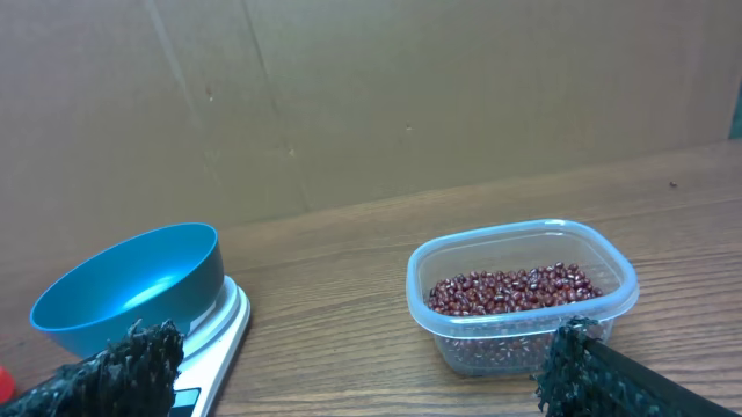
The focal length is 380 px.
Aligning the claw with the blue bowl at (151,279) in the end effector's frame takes 0.25 metres left and 0.19 metres down.
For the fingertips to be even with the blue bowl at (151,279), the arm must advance 0.29 metres.
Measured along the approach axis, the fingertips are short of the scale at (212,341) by 0.20 metres.
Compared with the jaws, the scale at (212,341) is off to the left.
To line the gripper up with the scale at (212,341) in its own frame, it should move 0.15 metres left and 0.19 metres down.
